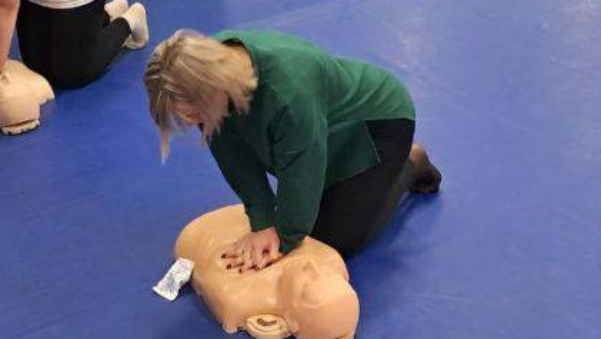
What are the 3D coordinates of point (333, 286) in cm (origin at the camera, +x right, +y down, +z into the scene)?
(10, 34, 305)

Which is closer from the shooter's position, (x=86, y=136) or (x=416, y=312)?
(x=416, y=312)

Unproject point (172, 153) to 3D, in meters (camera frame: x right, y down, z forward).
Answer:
(-0.54, -0.07, 4.21)

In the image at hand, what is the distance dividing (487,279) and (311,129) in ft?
2.70

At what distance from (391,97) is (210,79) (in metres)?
0.84

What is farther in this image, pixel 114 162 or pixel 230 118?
pixel 114 162

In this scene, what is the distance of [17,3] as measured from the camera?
4.33 metres

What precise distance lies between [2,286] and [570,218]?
197cm

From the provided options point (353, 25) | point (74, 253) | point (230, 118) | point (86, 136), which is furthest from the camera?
point (353, 25)

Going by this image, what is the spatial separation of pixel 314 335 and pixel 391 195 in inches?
24.8

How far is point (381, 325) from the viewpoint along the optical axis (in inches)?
125

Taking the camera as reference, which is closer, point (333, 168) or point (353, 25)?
point (333, 168)

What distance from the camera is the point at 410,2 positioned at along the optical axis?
5.42 m

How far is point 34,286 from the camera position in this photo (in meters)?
3.41

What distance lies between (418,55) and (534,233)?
60.1 inches

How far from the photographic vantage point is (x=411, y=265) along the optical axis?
3.43 metres

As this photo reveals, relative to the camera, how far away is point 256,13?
5.42m

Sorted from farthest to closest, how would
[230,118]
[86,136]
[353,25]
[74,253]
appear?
[353,25]
[86,136]
[74,253]
[230,118]

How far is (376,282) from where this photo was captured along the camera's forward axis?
336cm

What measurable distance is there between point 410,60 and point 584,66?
784 millimetres

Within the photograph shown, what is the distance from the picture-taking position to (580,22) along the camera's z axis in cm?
507

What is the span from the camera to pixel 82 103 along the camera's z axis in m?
4.63

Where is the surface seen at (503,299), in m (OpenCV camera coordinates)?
(0.63, 0.40, 3.25)
